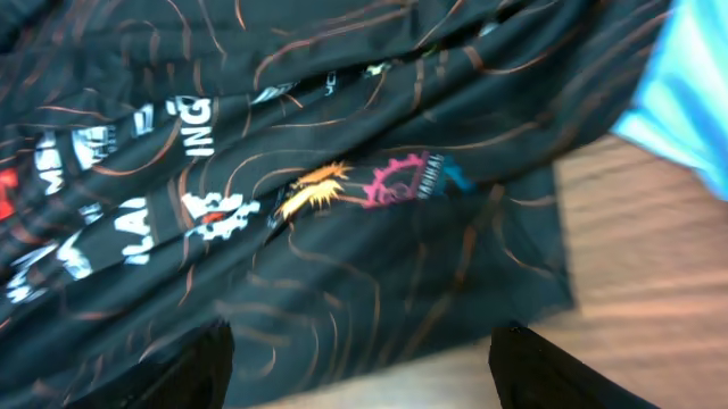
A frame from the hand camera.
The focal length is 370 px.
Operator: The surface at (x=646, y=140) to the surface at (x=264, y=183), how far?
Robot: It's about 167 millimeters.
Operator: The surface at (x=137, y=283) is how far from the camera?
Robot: Approximately 187 millimeters.
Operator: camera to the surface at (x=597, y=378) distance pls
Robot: It's roughly 62 millimeters from the lens.
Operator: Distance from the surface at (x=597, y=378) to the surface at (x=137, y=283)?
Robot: Estimated: 199 millimeters.
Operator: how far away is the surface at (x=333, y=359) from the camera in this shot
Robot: Maybe 177 millimeters.
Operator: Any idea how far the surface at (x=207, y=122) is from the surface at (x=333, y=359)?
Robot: Estimated: 131 millimeters.
